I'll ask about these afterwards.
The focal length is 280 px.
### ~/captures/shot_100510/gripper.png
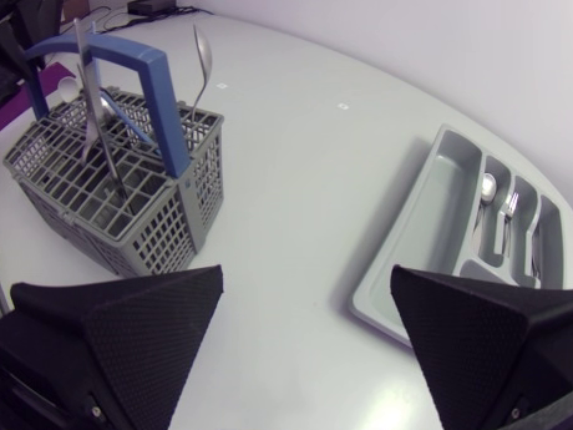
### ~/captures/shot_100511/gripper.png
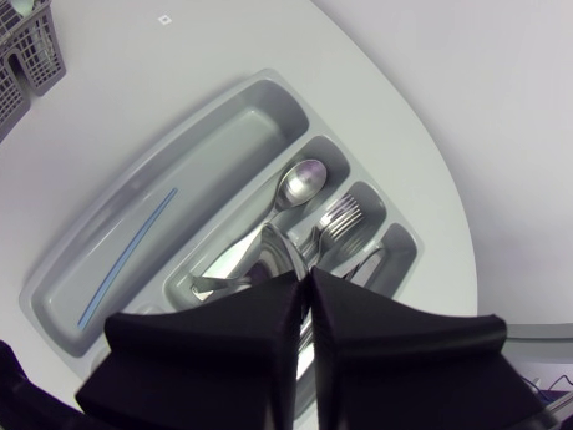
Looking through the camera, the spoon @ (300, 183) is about 30.8 centimeters away.
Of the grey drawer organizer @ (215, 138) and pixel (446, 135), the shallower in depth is the grey drawer organizer @ (215, 138).
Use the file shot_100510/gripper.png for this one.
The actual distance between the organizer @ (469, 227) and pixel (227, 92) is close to 45.2 centimeters.
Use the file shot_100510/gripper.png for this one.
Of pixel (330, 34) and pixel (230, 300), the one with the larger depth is pixel (330, 34).
